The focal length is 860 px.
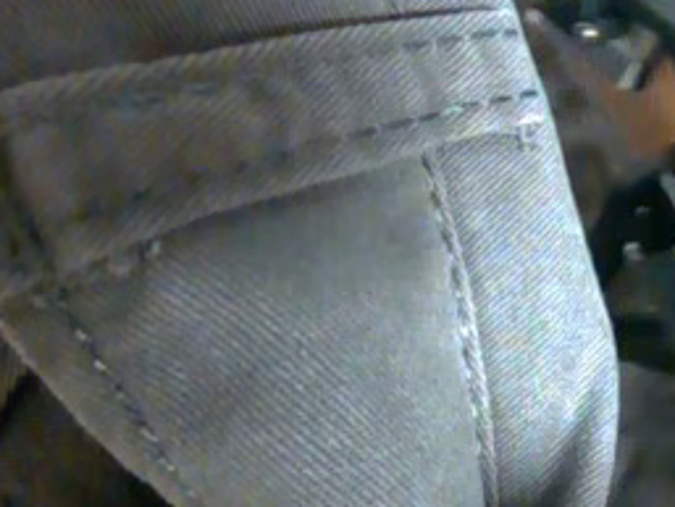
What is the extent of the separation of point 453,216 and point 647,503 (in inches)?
6.94

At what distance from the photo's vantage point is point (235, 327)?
8.4 centimetres

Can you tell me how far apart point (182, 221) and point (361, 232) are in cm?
1.8

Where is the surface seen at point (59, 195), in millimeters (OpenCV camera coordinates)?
(-25, -5, 83)

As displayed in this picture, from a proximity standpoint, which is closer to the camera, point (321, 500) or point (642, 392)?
point (321, 500)

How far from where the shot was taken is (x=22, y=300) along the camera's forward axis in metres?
0.081

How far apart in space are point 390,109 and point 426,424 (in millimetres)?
34

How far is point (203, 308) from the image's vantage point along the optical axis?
84mm

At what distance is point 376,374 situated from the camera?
8.7 centimetres

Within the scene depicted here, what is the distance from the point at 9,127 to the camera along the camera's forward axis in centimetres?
8.3

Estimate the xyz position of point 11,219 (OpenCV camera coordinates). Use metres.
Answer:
(-0.029, -0.003, 0.082)

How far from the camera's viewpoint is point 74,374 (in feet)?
0.269

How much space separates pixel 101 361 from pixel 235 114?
0.027m

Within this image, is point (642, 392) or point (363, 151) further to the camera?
point (642, 392)

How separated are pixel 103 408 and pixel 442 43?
0.171 feet

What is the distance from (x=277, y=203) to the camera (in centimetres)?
8.7

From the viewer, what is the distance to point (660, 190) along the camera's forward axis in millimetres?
191

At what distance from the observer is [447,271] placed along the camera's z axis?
9.2cm

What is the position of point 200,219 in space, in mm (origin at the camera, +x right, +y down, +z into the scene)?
(-13, -3, 85)

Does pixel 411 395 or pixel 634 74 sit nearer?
pixel 411 395
